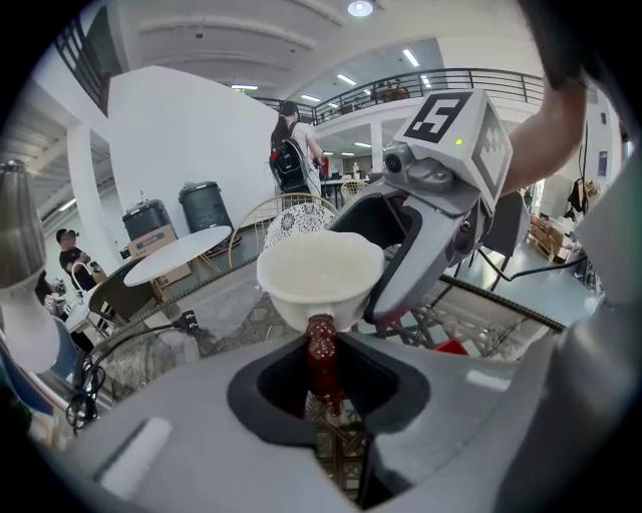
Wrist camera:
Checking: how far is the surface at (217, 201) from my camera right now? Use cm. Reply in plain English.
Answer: The surface at (217, 201) has a depth from the camera of 181.6 cm.
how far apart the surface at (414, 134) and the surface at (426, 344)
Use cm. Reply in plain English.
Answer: Going straight from the surface at (414, 134) to the surface at (426, 344) covers 20.9 cm.
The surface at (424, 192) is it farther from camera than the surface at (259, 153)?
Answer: No
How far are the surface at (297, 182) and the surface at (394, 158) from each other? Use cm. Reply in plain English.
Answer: The real-world distance between the surface at (297, 182) and the surface at (394, 158) is approximately 130.4 cm.
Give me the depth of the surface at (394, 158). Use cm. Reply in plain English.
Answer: The surface at (394, 158) appears at a camera distance of 10.6 cm.
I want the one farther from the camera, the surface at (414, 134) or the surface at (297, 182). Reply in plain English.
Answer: Between the surface at (297, 182) and the surface at (414, 134), the one that lies farther from the camera is the surface at (297, 182).
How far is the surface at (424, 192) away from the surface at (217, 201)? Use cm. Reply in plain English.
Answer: Measured in 3D, the distance from the surface at (424, 192) to the surface at (217, 201) is 244.6 cm.
